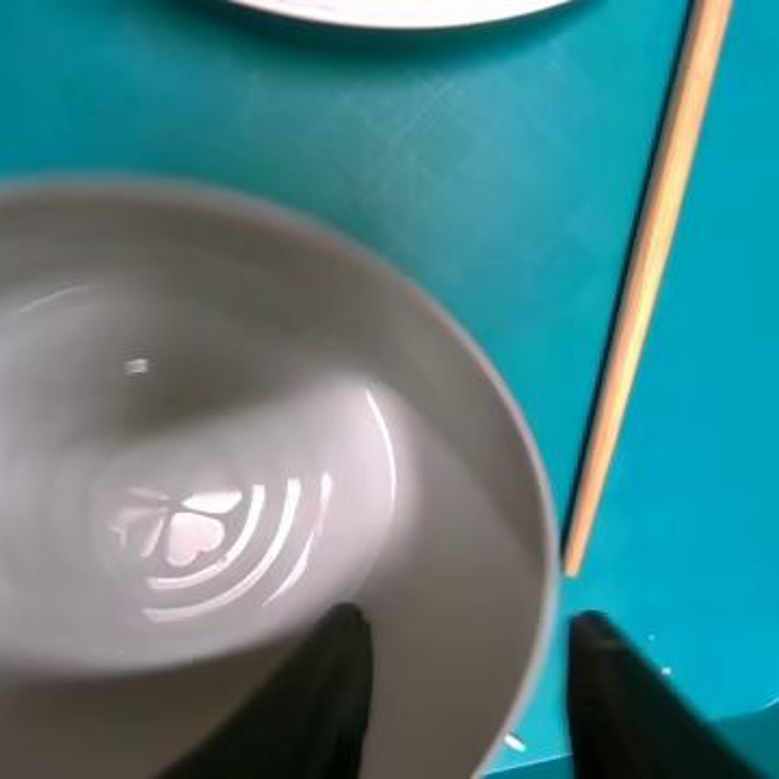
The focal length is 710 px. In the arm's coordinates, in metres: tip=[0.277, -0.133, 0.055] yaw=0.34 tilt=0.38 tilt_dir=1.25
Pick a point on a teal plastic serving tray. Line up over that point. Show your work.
Teal plastic serving tray: at (457, 141)
Where the gripper would land: (409, 520)
Error right in the picture ≈ 0.011 m
Error up in the picture ≈ 0.076 m
Picture right, in the arm's axes = (cos(yaw), sin(yaw)) = (cos(0.34), sin(0.34)) = (0.943, 0.333)
Picture up, in the arm's axes = (-sin(yaw), cos(yaw)) = (-0.333, 0.943)
Move = error right × picture right + error up × picture up = 0.011 × (0.943, 0.333) + 0.076 × (-0.333, 0.943) = (-0.015, 0.075) m
Goal = tip + move = (0.277, -0.133) + (-0.015, 0.075) = (0.262, -0.058) m
Distance to move = √((-0.015)² + 0.075²) = 0.076 m
Lined up to begin with (within 0.02 m)? 0.076 ≥ 0.02, so no
